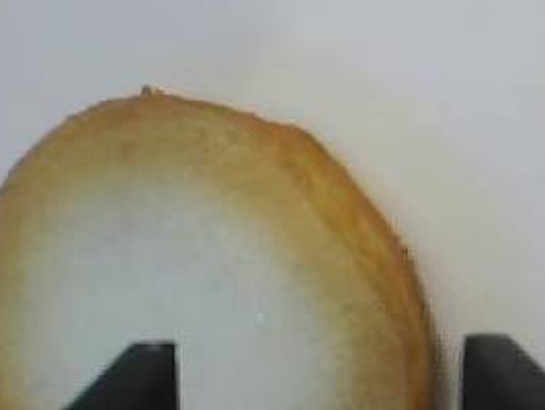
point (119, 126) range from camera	180 millimetres
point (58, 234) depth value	188 millimetres
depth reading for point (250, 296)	172 millimetres
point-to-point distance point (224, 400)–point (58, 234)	44 millimetres
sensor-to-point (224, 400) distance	175 millimetres
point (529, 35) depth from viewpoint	160 millimetres
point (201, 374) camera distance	177 millimetres
